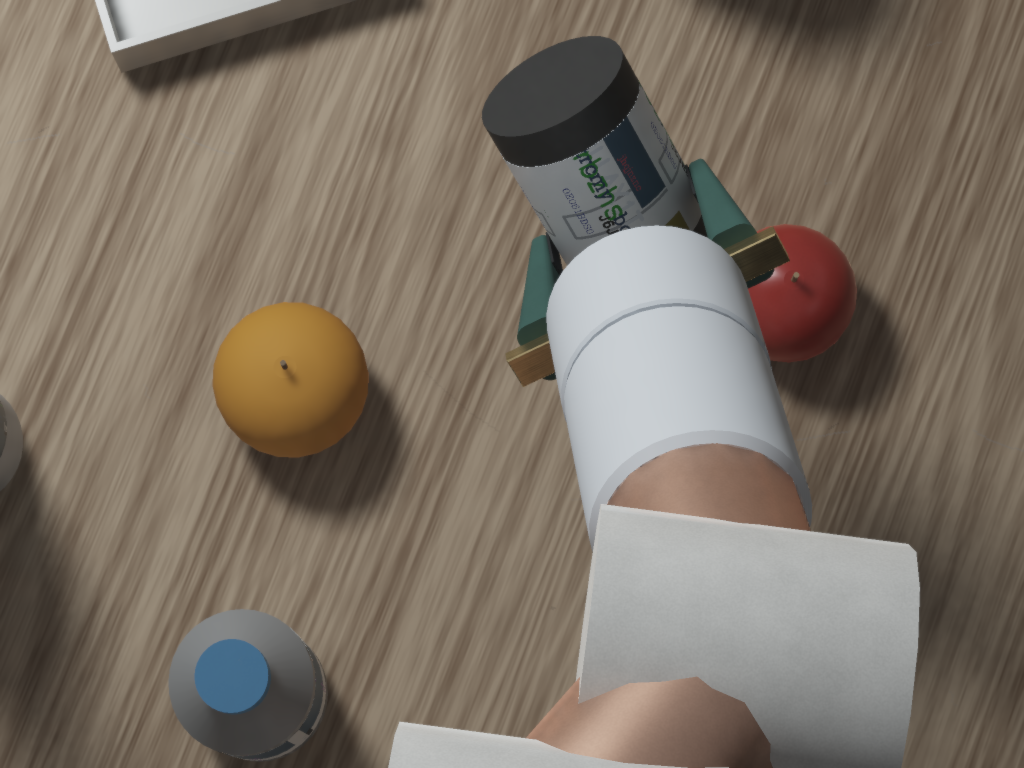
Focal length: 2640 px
1. Guess how far pixel 4,427 is from the lens.
117.4 cm.
2. Could you estimate how far pixel 11,571 is from the camera?
120.9 cm.
3. Depth of the bottle near 588,146 from the viewer?
98.0 cm.
